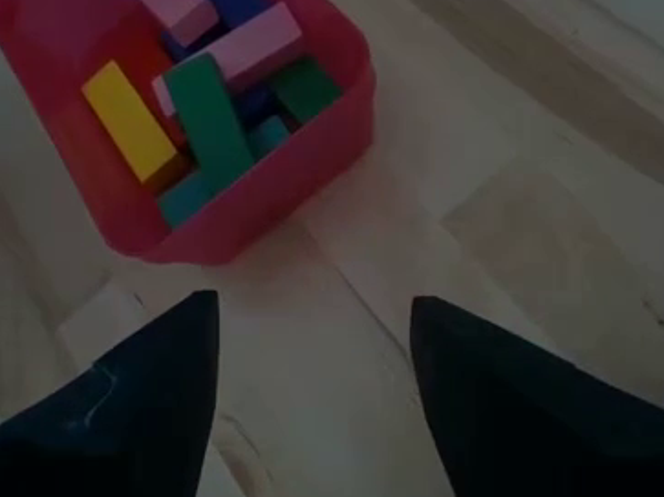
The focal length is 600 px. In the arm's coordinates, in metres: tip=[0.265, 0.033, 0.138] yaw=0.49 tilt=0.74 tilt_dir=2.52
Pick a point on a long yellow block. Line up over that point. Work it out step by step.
Long yellow block: pixel (147, 148)
Where the gripper would land: (429, 356)
Gap right in the picture: about -0.128 m
Gap up in the picture: about 0.102 m
Picture right, in the arm's axes = (cos(yaw), sin(yaw)) = (cos(0.49), sin(0.49)) = (0.882, 0.471)
Picture up, in the arm's axes = (-sin(yaw), cos(yaw)) = (-0.471, 0.882)
Move = gap right * picture right + gap up * picture up = -0.128 * (0.882, 0.471) + 0.102 * (-0.471, 0.882) = (-0.161, 0.030) m
New position = tip + move = (0.265, 0.033) + (-0.161, 0.030) = (0.104, 0.063) m
Length of the move = sqrt((-0.161)^2 + 0.030^2) = 0.164 m
Lined up to begin with (within 0.02 m)? 0.164 >= 0.02, so no
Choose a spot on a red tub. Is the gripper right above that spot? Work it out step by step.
Red tub: pixel (66, 17)
Where the gripper would land: (429, 356)
Gap right in the picture: about -0.180 m
Gap up in the picture: about 0.185 m
Picture right, in the arm's axes = (cos(yaw), sin(yaw)) = (cos(0.49), sin(0.49)) = (0.882, 0.471)
Picture up, in the arm's axes = (-sin(yaw), cos(yaw)) = (-0.471, 0.882)
Move = gap right * picture right + gap up * picture up = -0.180 * (0.882, 0.471) + 0.185 * (-0.471, 0.882) = (-0.246, 0.078) m
New position = tip + move = (0.265, 0.033) + (-0.246, 0.078) = (0.019, 0.111) m
Length of the move = sqrt((-0.246)^2 + 0.078^2) = 0.258 m
Lined up (within 0.02 m)? 0.258 >= 0.02, so no
